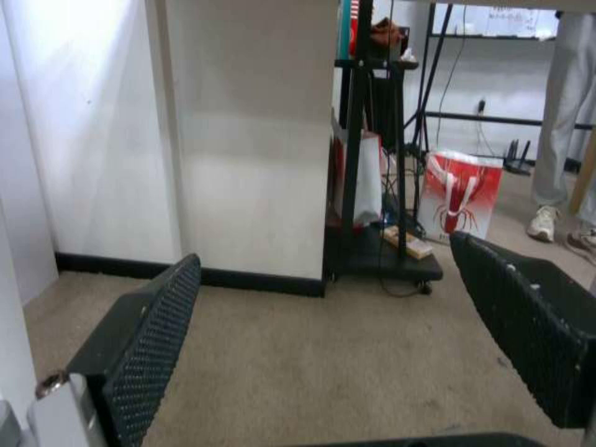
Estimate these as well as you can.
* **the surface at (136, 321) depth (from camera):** 3.0 inches.
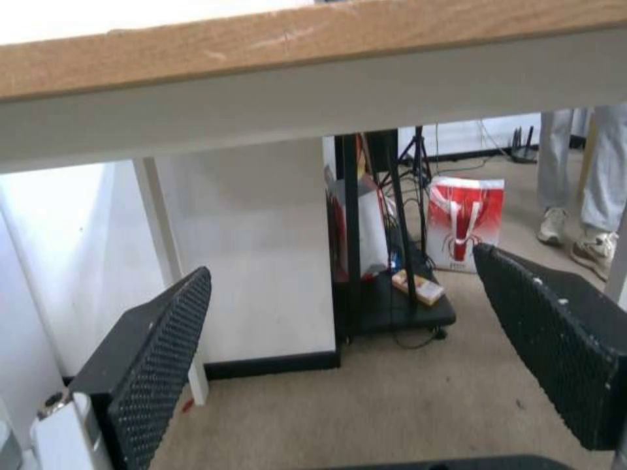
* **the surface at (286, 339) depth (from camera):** 39.4 inches.
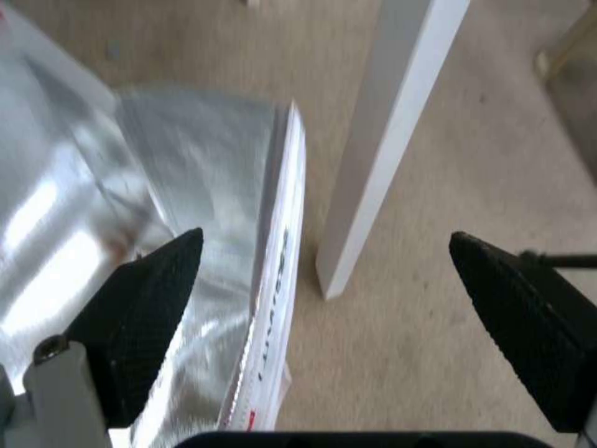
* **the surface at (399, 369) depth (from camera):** 15.4 inches.
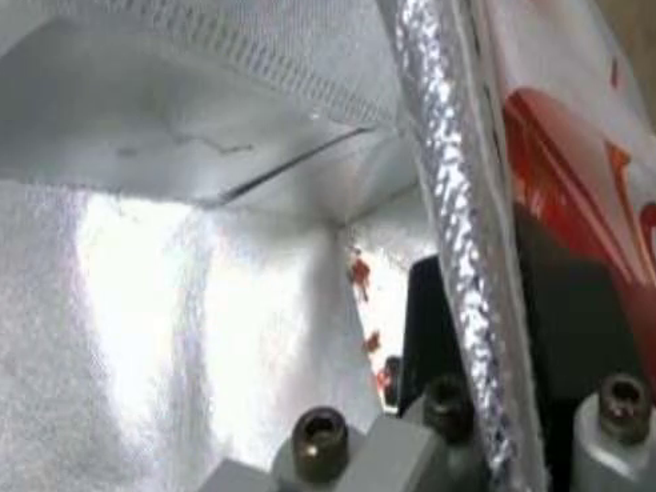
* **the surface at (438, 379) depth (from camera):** 4.0 inches.
